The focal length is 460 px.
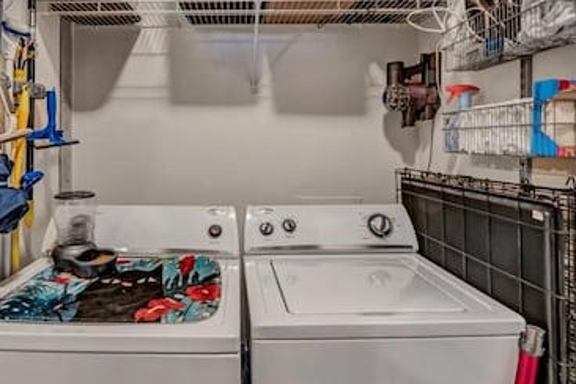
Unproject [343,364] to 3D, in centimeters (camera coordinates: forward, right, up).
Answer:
(120, 13, -42)

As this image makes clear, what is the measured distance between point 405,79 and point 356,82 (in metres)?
0.22

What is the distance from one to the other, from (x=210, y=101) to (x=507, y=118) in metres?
1.28

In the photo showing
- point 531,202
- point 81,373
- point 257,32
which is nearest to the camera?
point 81,373

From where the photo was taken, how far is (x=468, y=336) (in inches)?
49.2

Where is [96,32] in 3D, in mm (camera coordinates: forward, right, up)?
(2056, -916, 763)

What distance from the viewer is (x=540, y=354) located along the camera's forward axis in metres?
1.24

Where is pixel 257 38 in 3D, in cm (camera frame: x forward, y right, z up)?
(203, -15, 70)

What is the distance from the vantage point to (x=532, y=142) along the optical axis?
4.17 feet

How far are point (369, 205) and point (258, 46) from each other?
895mm

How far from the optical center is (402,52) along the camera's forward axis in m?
2.23

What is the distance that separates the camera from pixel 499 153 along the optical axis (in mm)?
1414

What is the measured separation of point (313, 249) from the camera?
1874 millimetres

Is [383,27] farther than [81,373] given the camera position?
Yes

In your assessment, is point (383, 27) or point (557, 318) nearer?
point (557, 318)

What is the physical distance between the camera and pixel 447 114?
175cm

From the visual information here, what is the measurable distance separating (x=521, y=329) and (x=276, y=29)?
1558 millimetres

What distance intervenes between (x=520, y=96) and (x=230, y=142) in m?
1.20

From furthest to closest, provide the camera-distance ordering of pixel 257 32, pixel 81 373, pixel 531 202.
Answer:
pixel 257 32 → pixel 531 202 → pixel 81 373

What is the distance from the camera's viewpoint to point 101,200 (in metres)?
2.13

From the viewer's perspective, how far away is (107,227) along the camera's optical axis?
1814 mm

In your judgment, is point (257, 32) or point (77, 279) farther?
point (257, 32)

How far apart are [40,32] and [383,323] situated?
5.46ft
